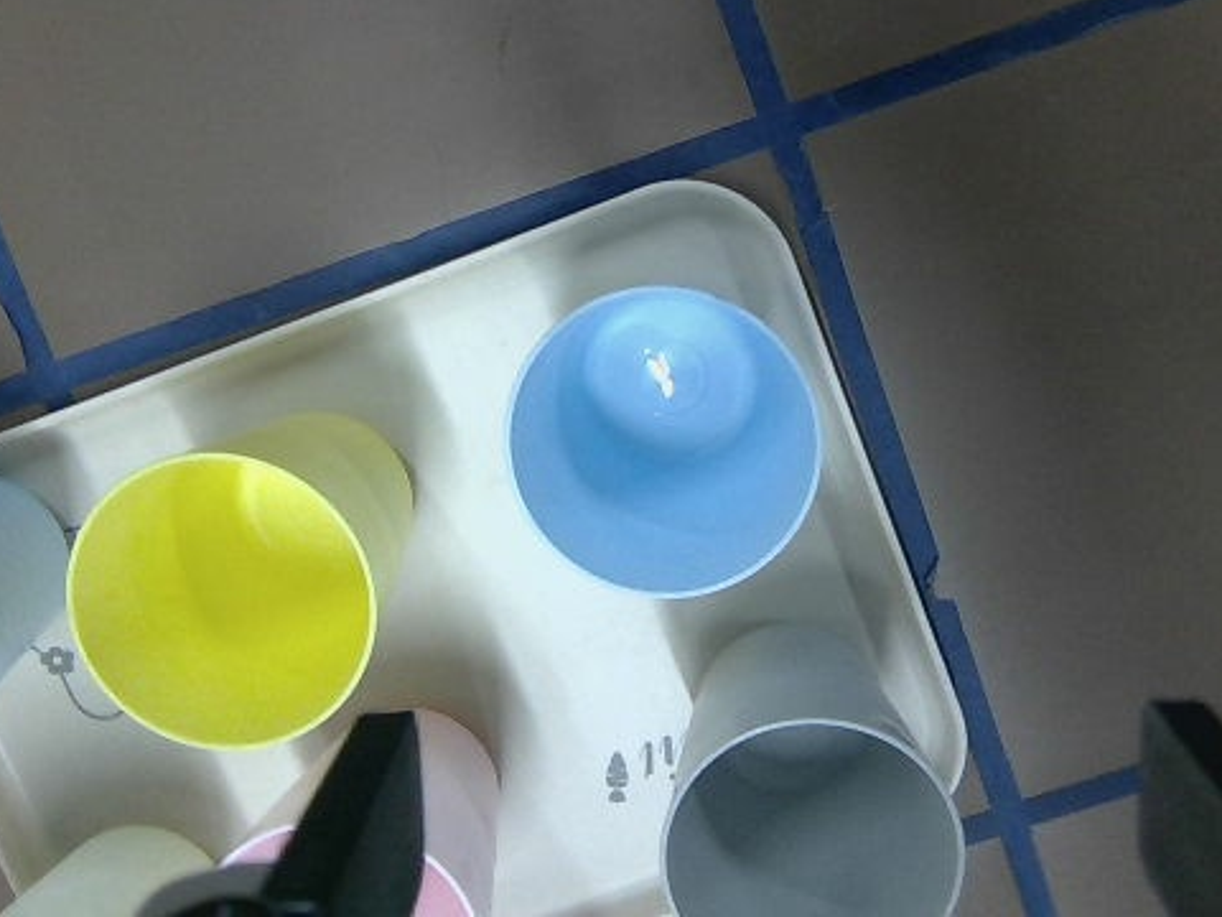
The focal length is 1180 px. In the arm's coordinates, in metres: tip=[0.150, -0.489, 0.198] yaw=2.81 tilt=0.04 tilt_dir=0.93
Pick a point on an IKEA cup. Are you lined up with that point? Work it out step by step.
IKEA cup: at (663, 439)
Going straight down, the gripper lands at: (731, 415)
Gap right in the image ≈ -0.020 m
Gap up in the image ≈ -0.009 m
Image right, in the arm's axes = (cos(yaw), sin(yaw)) = (cos(2.81), sin(2.81)) = (-0.946, 0.326)
Image up, in the arm's axes = (-sin(yaw), cos(yaw)) = (-0.326, -0.946)
Move = gap right · image right + gap up · image up = -0.020 · (-0.946, 0.326) + (-0.009) · (-0.326, -0.946) = (0.022, 0.002) m
Goal = tip + move = (0.150, -0.489) + (0.022, 0.002) = (0.172, -0.487) m
Length of the move = √(0.022² + 0.002²) = 0.022 m
Lined up (within 0.02 m)? 0.022 ≥ 0.02, so no
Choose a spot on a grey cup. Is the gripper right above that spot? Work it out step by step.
Grey cup: at (808, 816)
Going straight down, the gripper lands at: (731, 415)
Gap right in the image ≈ 0.022 m
Gap up in the image ≈ -0.118 m
Image right, in the arm's axes = (cos(yaw), sin(yaw)) = (cos(2.81), sin(2.81)) = (-0.946, 0.326)
Image up, in the arm's axes = (-sin(yaw), cos(yaw)) = (-0.326, -0.946)
Move = gap right · image right + gap up · image up = 0.022 · (-0.946, 0.326) + (-0.118) · (-0.326, -0.946) = (0.018, 0.119) m
Goal = tip + move = (0.150, -0.489) + (0.018, 0.119) = (0.168, -0.370) m
Length of the move = √(0.018² + 0.119²) = 0.120 m
Lined up (within 0.02 m)? 0.120 ≥ 0.02, so no
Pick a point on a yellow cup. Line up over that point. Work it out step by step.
Yellow cup: at (217, 579)
Going straight down, the gripper lands at: (731, 415)
Gap right in the image ≈ -0.143 m
Gap up in the image ≈ -0.040 m
Image right, in the arm's axes = (cos(yaw), sin(yaw)) = (cos(2.81), sin(2.81)) = (-0.946, 0.326)
Image up, in the arm's axes = (-sin(yaw), cos(yaw)) = (-0.326, -0.946)
Move = gap right · image right + gap up · image up = -0.143 · (-0.946, 0.326) + (-0.040) · (-0.326, -0.946) = (0.148, -0.009) m
Goal = tip + move = (0.150, -0.489) + (0.148, -0.009) = (0.298, -0.498) m
Length of the move = √(0.148² + (-0.009)²) = 0.148 m
Lined up before the move (within 0.02 m)? 0.148 ≥ 0.02, so no
